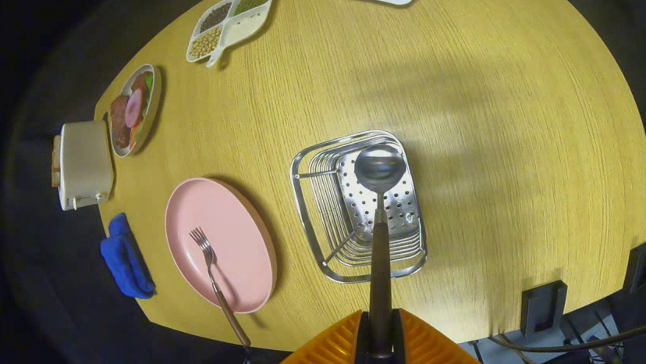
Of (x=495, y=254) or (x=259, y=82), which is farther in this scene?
(x=259, y=82)

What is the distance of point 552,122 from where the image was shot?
16.9 centimetres

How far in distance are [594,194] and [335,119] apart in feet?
0.99

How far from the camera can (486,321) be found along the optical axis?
0.627 ft

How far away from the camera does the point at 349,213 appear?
246 mm

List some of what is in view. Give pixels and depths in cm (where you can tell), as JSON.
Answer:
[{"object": "folded blue cloth", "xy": [125, 258]}, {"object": "brown handle", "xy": [232, 320], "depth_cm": 27.9}, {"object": "polished metal bowl", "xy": [401, 212], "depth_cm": 22.5}, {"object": "cream toaster", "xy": [84, 164]}, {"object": "round pale-wood bench", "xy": [525, 140], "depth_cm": 18.2}, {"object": "perforated metal insert", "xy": [314, 215], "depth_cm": 26.2}]

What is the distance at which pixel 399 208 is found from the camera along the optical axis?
0.23 metres

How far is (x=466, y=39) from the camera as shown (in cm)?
19.9

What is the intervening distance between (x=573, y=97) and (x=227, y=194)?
429 mm

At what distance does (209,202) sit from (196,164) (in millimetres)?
70

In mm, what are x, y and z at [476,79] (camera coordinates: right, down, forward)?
(145, -126, 200)

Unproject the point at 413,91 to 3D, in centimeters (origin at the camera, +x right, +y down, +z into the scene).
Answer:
(8.4, -10.6, 22.4)

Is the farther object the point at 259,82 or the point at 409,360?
the point at 259,82

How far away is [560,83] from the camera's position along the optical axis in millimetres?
160

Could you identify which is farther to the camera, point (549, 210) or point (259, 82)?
point (259, 82)

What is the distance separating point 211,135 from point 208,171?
5.5 centimetres

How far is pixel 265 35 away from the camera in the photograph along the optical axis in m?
0.29

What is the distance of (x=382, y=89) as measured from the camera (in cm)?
23.5
